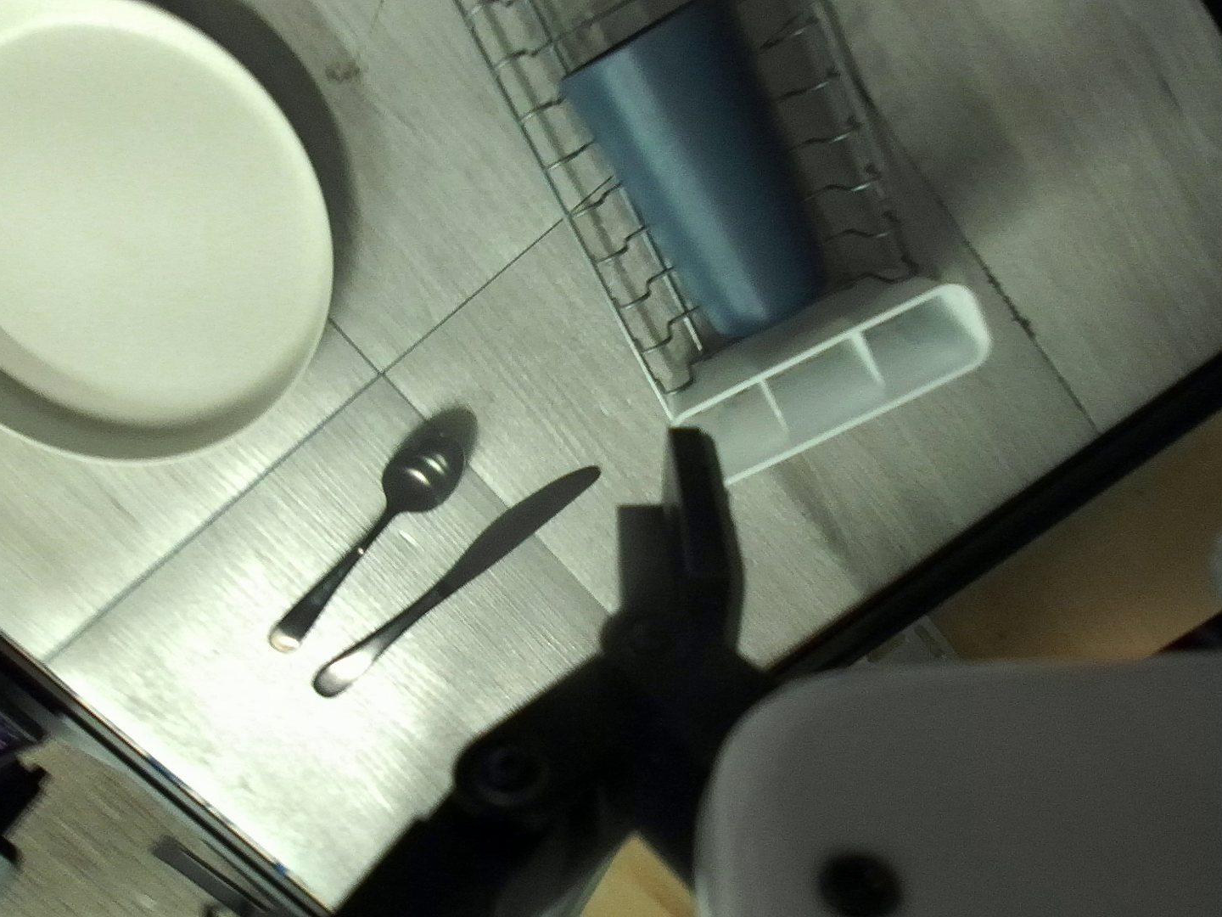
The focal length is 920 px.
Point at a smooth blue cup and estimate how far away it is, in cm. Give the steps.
Location: (667, 97)
Opposite edges: (641, 218), (778, 136)
Size in pixels = √((778 − 641)² + (218 − 136)²) = 160 px
Physical size ≈ 7.3 cm
Distance from the camera = focal length × physical size ÷ size in pixels = 920 × 7.3 ÷ 160 = 42.0 cm
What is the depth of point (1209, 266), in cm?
52.4
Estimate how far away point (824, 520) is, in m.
0.57
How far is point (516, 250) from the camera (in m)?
0.52
